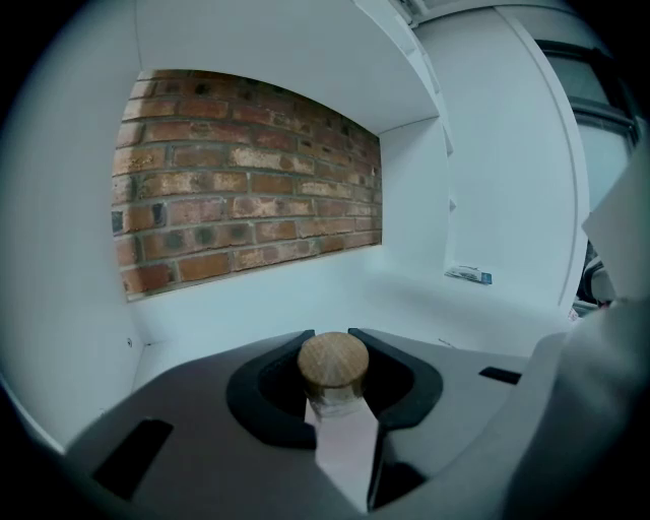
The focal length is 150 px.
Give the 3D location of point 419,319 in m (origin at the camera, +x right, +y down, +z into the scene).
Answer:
(0.171, 0.112, 0.244)

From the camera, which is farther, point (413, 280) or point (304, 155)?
point (413, 280)

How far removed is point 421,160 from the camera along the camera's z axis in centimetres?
38.1

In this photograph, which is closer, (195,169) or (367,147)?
(195,169)

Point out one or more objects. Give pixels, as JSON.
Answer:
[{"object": "small bottle", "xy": [330, 398]}, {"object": "round cork stopper", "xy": [332, 361]}]

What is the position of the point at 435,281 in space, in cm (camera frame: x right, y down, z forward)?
(32.1, 7.0, 39.6)

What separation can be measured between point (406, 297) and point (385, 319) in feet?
0.368

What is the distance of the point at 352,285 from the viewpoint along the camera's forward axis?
412mm

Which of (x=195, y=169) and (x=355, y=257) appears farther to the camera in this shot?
(x=355, y=257)

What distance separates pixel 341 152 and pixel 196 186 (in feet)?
1.441

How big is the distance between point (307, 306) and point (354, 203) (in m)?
0.403

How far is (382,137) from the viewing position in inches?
17.78

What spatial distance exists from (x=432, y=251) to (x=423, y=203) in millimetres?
150

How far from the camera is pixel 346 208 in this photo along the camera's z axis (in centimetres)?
51.6

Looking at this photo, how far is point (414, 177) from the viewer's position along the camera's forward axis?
41.1cm

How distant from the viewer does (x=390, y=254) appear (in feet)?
1.750

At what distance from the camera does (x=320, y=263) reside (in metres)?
0.406

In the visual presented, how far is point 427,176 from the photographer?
1.257 feet
